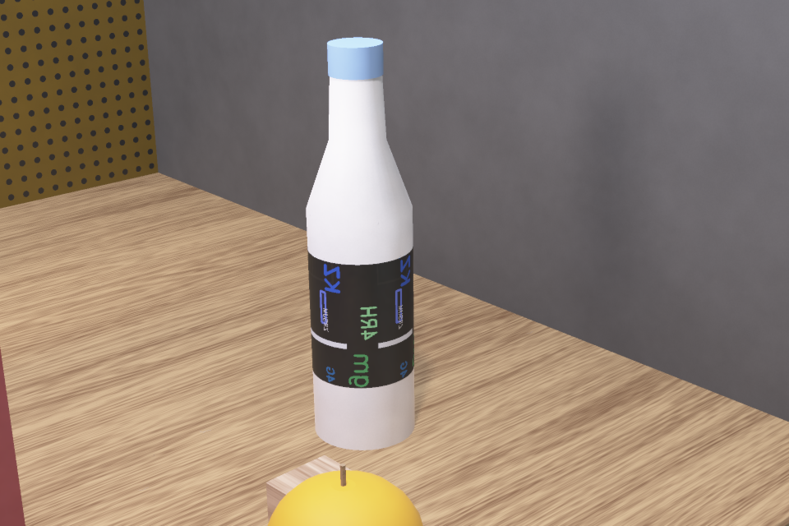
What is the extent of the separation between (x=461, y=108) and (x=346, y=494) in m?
0.414

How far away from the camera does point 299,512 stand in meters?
0.534

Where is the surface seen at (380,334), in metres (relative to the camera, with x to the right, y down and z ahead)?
(-0.008, 0.040, 0.687)

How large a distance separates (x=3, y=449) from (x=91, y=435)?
152mm

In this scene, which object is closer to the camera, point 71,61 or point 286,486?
point 286,486

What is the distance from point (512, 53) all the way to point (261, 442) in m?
0.315

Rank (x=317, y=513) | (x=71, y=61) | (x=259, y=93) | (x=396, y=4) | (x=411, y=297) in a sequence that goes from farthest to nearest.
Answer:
(x=71, y=61)
(x=259, y=93)
(x=396, y=4)
(x=411, y=297)
(x=317, y=513)

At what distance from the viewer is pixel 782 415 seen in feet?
2.422

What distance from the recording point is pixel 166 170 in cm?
123.5

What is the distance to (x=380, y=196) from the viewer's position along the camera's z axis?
664 mm

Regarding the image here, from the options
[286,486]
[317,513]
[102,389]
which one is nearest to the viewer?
[317,513]

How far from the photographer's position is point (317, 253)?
67.9 centimetres

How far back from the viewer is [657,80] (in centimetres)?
74.7

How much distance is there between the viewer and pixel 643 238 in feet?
2.580

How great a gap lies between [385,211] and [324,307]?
6.7 centimetres

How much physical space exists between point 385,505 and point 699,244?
0.313 meters

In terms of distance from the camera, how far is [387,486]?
55.0 centimetres

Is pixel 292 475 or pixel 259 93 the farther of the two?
pixel 259 93

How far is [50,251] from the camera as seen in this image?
103.5 cm

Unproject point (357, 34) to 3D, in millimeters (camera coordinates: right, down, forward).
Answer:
(-29, -178, 954)

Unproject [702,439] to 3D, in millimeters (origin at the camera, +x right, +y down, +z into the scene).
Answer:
(180, 103, 717)

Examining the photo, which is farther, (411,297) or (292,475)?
(411,297)

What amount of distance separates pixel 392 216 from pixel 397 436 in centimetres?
13.5
